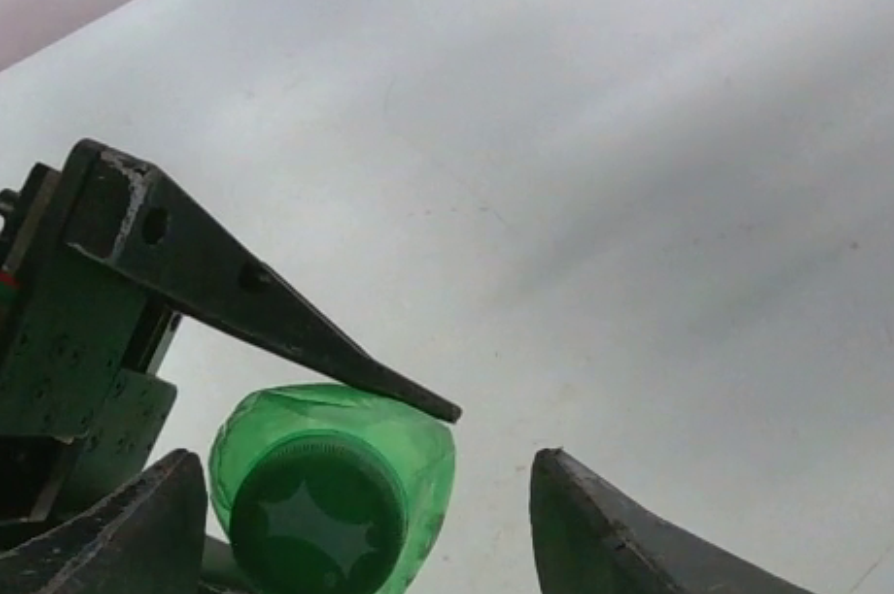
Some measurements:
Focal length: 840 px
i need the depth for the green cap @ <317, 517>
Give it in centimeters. The camera is 13.9 cm from the green cap @ <317, 517>.
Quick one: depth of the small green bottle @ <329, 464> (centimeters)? 14.1 cm from the camera.
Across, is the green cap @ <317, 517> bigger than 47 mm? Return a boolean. False
